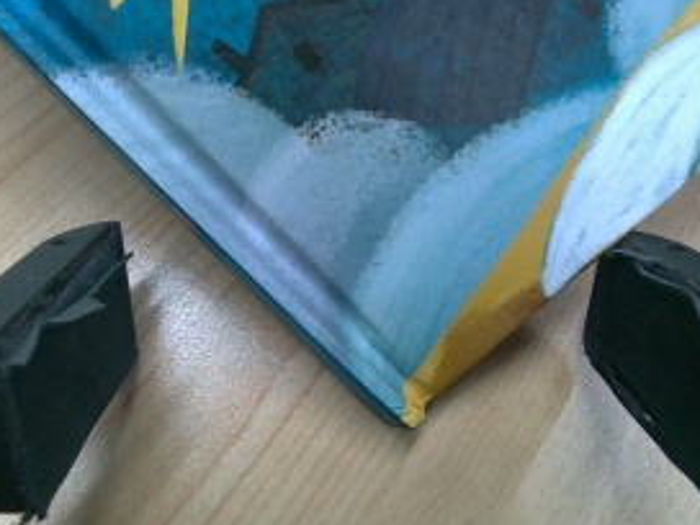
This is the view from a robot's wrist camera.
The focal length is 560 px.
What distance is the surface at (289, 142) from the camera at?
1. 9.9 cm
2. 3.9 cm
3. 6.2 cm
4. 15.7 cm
1. 9.9 cm

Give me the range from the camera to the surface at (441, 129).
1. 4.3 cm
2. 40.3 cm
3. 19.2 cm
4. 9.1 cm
4. 9.1 cm

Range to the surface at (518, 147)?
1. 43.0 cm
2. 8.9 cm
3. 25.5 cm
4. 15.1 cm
2. 8.9 cm

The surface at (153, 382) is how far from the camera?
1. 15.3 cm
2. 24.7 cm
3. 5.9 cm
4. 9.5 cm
4. 9.5 cm

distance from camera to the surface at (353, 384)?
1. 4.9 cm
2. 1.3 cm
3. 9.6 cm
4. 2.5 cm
3. 9.6 cm

